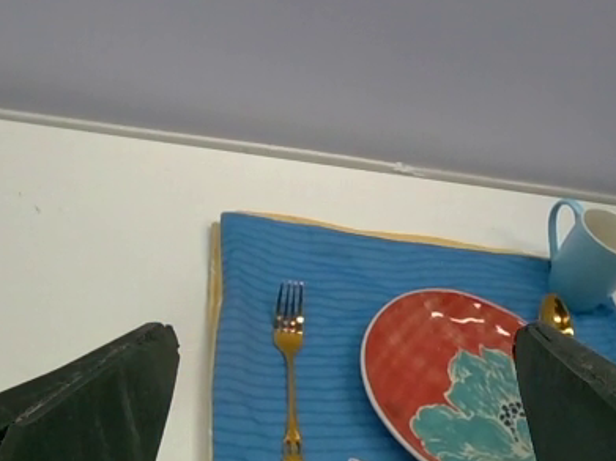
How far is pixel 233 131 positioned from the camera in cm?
77.1

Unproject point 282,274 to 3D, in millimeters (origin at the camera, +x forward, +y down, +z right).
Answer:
(600, 43, -23)

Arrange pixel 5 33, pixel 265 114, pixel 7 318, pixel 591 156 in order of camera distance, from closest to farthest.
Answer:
pixel 7 318 → pixel 5 33 → pixel 265 114 → pixel 591 156

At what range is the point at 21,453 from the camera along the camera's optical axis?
0.09 metres

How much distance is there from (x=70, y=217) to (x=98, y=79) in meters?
0.19

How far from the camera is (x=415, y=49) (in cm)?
72.0

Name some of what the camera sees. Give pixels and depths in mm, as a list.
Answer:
- light blue cup (599, 255): 622 mm

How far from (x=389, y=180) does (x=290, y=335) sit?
0.31 metres

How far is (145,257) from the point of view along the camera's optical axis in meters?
0.59

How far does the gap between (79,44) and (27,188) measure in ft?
0.55

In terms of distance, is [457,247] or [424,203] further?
[424,203]

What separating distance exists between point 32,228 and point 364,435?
35.0 centimetres

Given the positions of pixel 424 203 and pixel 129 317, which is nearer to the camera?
pixel 129 317

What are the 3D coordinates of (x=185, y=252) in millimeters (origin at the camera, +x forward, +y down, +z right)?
(605, 22, -116)

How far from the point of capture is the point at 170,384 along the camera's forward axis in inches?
5.93

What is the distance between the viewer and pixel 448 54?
2.392 feet

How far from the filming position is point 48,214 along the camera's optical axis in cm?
60.0

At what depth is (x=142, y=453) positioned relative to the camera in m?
0.13
